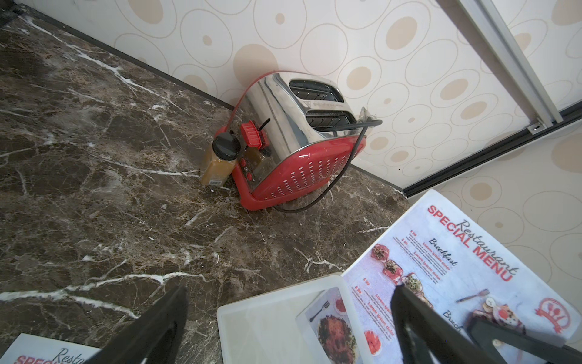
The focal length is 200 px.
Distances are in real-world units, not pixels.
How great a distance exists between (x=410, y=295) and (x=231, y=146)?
0.299 metres

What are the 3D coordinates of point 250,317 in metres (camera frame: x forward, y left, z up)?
(0.259, 0.048, -0.162)

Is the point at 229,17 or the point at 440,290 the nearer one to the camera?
the point at 440,290

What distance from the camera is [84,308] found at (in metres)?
0.239

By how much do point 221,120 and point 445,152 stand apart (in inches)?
29.29

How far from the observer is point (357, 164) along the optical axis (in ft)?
2.527

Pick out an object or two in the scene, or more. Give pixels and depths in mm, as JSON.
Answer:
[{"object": "holder", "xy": [267, 328], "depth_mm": 242}]

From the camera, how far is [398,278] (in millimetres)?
191

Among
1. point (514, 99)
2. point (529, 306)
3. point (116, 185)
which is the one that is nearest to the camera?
point (529, 306)

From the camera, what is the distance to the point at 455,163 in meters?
0.751

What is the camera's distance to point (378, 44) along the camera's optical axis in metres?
0.440

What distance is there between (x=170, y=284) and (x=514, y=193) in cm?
92.4

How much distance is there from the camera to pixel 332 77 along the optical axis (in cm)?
49.9

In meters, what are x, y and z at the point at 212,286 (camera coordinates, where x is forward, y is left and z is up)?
(0.320, 0.119, -0.154)

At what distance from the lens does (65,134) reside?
303mm

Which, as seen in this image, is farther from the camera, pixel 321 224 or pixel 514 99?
pixel 514 99

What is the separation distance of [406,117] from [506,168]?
0.380 metres

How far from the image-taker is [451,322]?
6.86 inches
